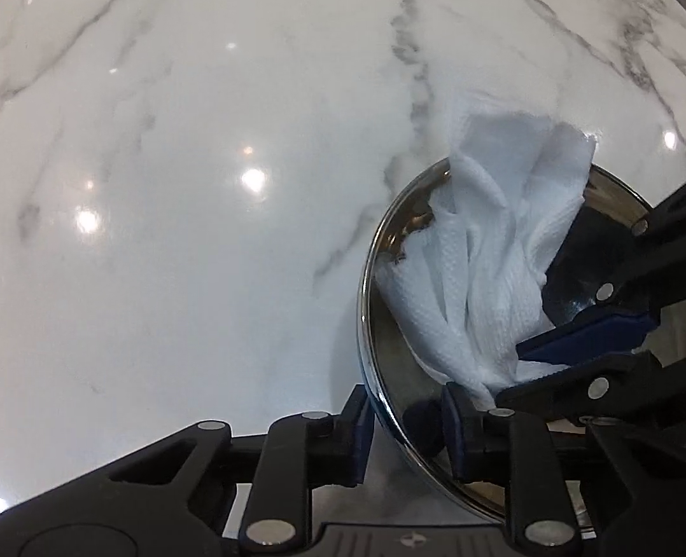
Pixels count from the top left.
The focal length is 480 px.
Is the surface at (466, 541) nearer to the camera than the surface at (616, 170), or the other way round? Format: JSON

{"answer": "surface at (466, 541)"}

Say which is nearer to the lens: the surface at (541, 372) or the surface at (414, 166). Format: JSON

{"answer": "surface at (541, 372)"}

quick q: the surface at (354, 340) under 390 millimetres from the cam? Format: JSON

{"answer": true}

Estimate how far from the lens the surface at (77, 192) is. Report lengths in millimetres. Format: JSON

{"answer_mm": 213}

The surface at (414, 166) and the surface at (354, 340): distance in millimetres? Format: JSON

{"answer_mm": 98}

